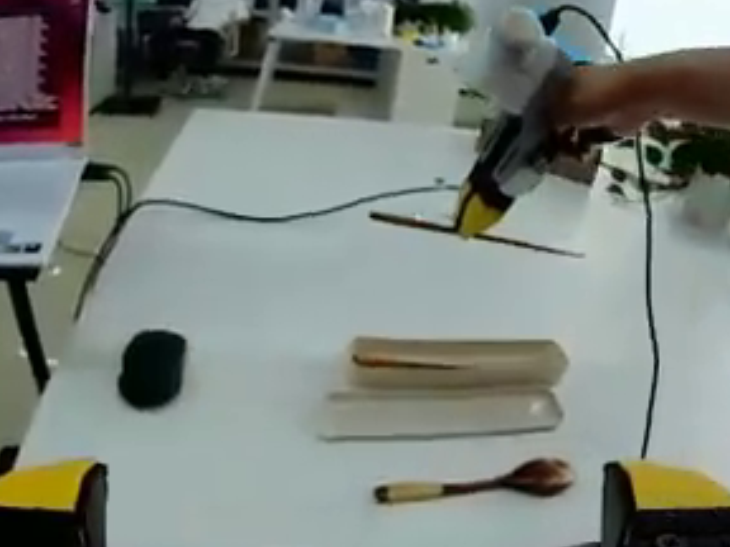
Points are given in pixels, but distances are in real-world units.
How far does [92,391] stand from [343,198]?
1.830 ft

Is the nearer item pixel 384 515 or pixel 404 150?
pixel 384 515

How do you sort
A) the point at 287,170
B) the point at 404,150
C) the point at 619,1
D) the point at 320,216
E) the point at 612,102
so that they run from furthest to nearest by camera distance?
the point at 619,1 → the point at 404,150 → the point at 287,170 → the point at 320,216 → the point at 612,102

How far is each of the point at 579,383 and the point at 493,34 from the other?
0.388 m

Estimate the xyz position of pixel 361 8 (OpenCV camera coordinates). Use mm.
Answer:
(-35, -1886, 3506)

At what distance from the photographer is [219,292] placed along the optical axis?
0.627 metres

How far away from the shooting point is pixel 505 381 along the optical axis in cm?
54.1

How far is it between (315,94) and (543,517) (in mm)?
4292

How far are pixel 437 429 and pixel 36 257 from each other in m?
0.409

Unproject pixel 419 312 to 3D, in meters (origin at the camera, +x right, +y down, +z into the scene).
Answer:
(0.065, 0.048, 0.645)

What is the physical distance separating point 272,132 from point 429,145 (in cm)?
37.2

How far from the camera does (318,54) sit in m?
4.926

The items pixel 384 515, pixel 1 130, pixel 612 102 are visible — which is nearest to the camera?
pixel 612 102

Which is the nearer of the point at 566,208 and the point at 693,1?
the point at 566,208

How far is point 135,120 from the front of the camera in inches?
143.25

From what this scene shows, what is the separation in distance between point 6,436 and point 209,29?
392.1 cm

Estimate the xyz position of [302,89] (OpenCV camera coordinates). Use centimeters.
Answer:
(-55.1, -159.5, 446.9)

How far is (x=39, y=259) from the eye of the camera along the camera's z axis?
437 mm

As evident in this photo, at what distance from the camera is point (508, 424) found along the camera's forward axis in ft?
1.622

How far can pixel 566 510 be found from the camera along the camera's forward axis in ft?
1.335

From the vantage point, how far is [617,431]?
49.2 cm

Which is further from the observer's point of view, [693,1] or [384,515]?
[693,1]

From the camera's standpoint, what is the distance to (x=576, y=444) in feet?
1.563
